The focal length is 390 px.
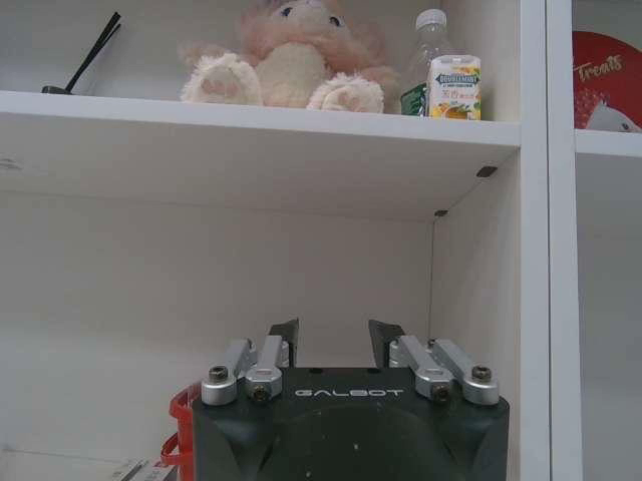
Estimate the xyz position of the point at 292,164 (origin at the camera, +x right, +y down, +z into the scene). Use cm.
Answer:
(-2.1, -6.9, 34.3)

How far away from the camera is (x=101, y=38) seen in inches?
21.29

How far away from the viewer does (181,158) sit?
35.2 centimetres

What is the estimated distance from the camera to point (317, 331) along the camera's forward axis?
0.482 meters

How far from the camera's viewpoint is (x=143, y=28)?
56.2 cm

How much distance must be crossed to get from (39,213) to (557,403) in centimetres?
60.5

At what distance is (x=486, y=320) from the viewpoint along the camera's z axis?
31.0cm

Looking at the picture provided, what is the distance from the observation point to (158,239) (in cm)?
50.8

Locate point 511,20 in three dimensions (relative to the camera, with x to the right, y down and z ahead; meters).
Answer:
(0.152, -0.176, 0.306)

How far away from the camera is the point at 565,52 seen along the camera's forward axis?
0.284m

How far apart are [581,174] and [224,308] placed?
15.55 inches

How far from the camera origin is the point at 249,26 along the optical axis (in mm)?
476

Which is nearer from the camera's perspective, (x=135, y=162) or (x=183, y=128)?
(x=183, y=128)

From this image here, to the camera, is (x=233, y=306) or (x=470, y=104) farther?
(x=233, y=306)

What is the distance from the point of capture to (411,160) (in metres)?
0.312

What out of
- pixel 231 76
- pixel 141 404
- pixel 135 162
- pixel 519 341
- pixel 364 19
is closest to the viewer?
pixel 519 341

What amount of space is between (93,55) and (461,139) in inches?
20.52

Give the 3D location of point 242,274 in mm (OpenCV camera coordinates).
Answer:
(-94, 38, 497)

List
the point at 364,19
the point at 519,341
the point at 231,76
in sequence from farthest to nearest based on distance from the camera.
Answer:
1. the point at 364,19
2. the point at 231,76
3. the point at 519,341

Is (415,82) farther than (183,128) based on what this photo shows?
Yes

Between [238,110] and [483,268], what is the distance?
0.231 meters

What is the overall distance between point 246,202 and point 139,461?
30.9 centimetres

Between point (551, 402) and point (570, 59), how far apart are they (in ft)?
0.785
